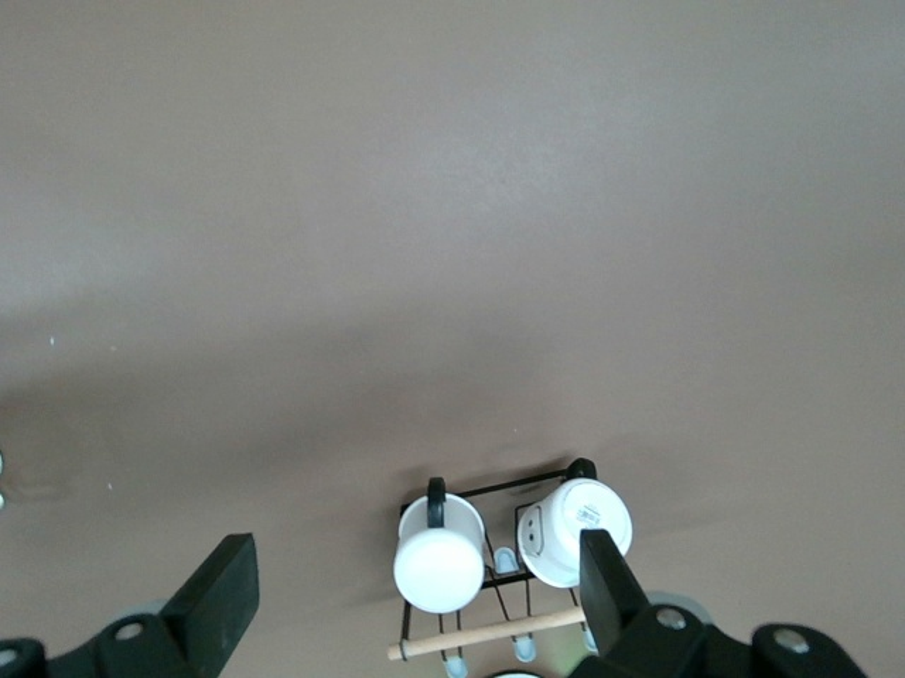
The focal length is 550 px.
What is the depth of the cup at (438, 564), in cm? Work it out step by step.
Real size: about 11.3 cm
Edge pixels: (432, 613), (449, 495)
Apparent size = sqrt((449 - 432)^2 + (613 - 495)^2) = 119 px
Depth = focal length * real size / apparent size = 550 * 11.3 / 119 = 52.2 cm
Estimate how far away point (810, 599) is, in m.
0.704
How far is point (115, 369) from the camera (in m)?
0.629
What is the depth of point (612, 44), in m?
0.567
